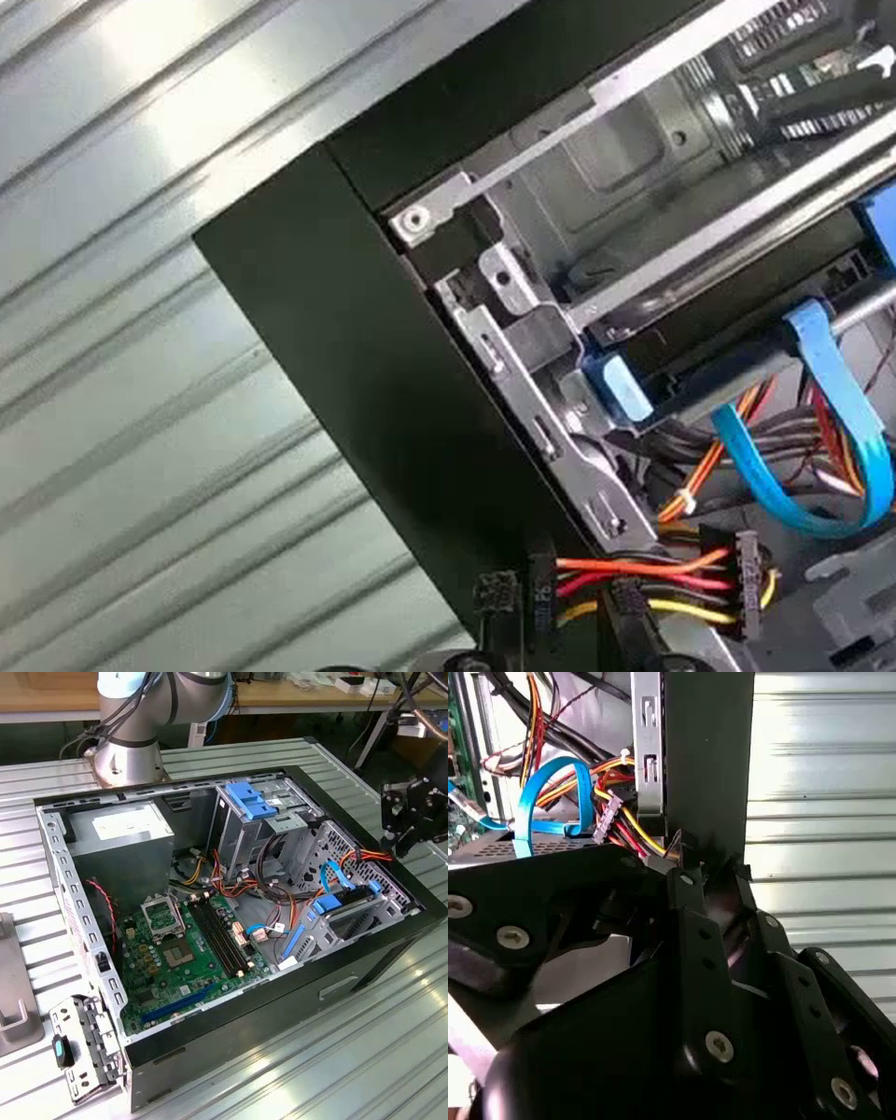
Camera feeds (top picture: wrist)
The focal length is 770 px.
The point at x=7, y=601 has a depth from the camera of 0.378 m.
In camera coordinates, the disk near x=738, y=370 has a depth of 0.183 m.
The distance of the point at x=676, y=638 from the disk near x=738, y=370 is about 0.066 m.
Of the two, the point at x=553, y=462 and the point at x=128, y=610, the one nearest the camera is the point at x=553, y=462.
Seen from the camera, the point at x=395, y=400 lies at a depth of 0.168 m.
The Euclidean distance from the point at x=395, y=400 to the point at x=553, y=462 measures 0.039 m.
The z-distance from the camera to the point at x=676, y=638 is 0.180 m.
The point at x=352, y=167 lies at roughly 0.158 m from the camera.
